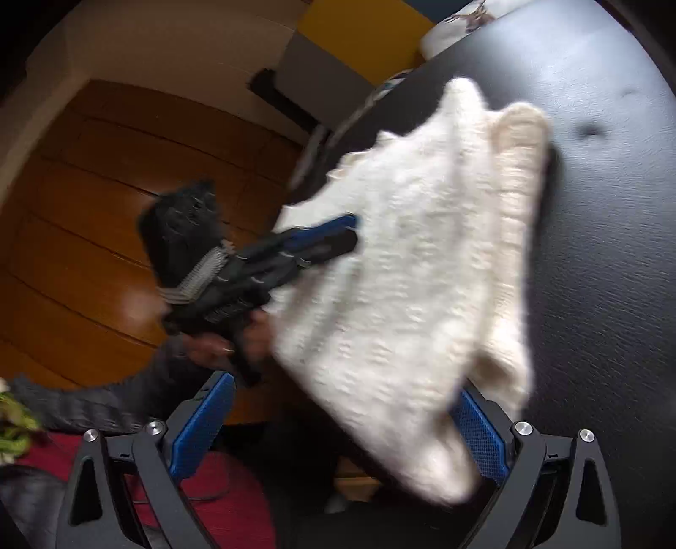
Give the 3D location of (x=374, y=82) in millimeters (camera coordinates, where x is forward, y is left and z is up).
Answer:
(828, -171, 886)

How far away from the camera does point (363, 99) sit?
94.1 centimetres

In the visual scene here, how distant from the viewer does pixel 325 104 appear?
1073 millimetres

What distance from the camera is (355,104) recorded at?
99.2 centimetres

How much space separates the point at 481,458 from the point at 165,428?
11.4 cm

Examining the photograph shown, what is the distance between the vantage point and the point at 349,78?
860mm

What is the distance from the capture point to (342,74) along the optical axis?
0.855 meters

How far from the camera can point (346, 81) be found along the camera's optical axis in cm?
88.2

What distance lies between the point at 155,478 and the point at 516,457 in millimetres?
103

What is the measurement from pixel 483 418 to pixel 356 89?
1262 mm

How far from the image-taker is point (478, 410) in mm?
84

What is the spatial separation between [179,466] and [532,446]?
0.362ft

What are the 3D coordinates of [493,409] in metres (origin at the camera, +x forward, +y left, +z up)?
(0.081, -0.062, -0.045)

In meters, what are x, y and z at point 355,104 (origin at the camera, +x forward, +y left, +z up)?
(0.989, -0.102, 0.884)

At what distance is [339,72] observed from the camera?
2.796 ft

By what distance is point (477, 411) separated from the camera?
8.4 centimetres
